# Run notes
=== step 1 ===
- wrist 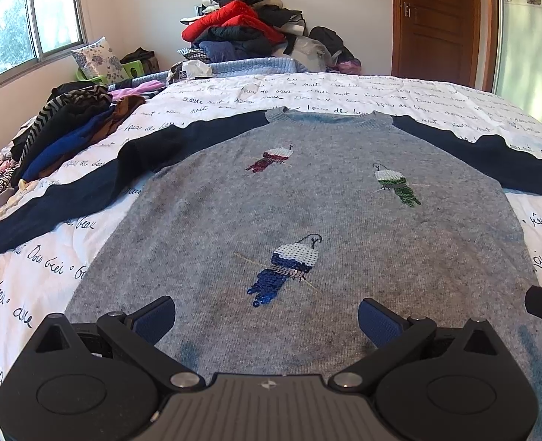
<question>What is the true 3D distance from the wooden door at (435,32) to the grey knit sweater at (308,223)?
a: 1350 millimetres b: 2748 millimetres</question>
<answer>b</answer>
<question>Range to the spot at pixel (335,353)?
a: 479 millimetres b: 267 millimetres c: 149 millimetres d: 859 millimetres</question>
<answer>c</answer>
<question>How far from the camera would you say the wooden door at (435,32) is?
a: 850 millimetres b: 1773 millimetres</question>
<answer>b</answer>
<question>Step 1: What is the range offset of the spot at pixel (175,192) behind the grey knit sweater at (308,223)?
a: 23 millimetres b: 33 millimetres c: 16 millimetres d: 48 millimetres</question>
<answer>d</answer>
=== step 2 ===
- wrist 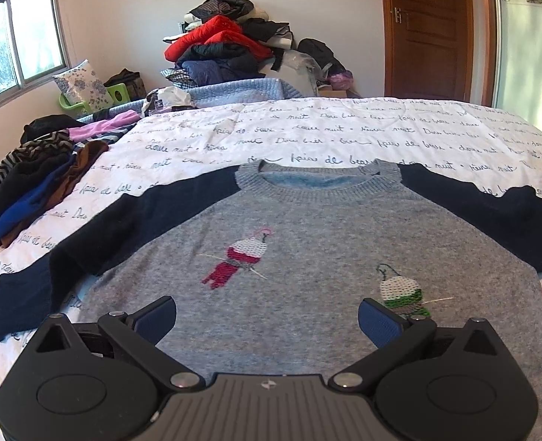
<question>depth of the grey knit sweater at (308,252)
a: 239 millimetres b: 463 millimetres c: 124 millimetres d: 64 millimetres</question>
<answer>a</answer>
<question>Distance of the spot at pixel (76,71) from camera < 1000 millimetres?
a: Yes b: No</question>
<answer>b</answer>
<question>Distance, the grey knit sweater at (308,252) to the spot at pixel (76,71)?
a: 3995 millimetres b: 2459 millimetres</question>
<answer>b</answer>
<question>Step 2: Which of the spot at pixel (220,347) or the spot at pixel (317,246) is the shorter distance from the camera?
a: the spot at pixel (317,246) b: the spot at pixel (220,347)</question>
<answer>b</answer>
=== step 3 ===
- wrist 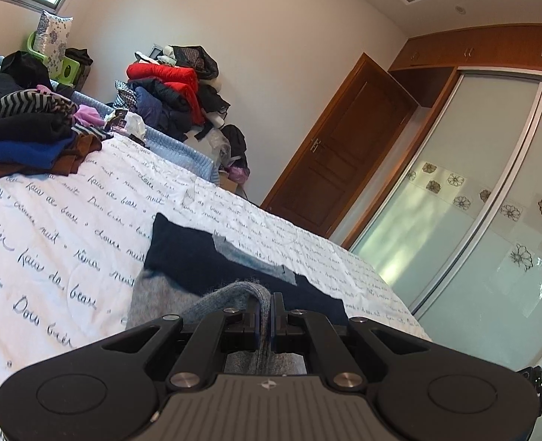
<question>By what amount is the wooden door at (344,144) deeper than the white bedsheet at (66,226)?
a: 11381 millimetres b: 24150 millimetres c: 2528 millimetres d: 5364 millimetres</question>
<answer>c</answer>
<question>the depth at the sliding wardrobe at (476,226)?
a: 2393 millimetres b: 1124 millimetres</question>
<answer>b</answer>
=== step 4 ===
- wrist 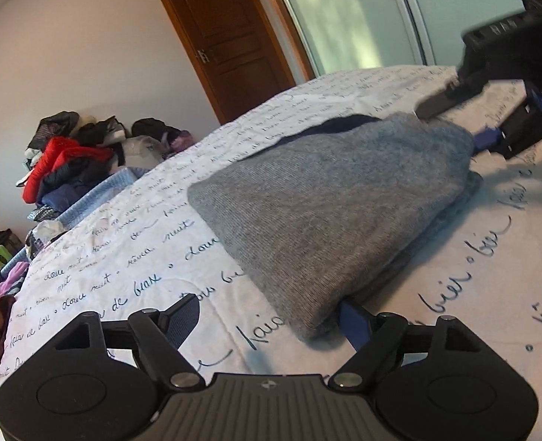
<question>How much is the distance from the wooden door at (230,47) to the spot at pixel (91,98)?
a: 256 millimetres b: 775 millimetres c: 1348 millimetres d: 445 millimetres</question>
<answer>c</answer>
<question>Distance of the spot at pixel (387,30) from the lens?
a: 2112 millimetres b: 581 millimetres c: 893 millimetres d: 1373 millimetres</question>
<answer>c</answer>
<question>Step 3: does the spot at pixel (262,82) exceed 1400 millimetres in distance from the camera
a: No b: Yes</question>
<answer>b</answer>
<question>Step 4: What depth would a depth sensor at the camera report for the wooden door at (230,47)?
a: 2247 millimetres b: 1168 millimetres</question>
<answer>a</answer>
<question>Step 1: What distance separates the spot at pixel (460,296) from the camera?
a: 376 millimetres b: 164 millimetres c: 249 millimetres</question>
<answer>b</answer>
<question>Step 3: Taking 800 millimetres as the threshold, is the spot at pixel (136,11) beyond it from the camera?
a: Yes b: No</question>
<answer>a</answer>
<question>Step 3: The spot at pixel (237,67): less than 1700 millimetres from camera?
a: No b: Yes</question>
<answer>a</answer>
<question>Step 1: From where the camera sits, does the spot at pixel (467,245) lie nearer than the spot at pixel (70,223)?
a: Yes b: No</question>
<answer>a</answer>
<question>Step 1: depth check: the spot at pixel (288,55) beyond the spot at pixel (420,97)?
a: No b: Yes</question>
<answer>b</answer>
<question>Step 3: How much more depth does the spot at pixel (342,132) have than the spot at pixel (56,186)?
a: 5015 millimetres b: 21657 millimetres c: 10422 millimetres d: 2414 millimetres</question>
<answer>d</answer>
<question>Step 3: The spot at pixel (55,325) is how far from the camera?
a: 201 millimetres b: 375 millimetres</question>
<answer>a</answer>
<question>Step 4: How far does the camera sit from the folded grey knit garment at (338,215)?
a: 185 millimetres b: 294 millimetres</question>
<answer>a</answer>
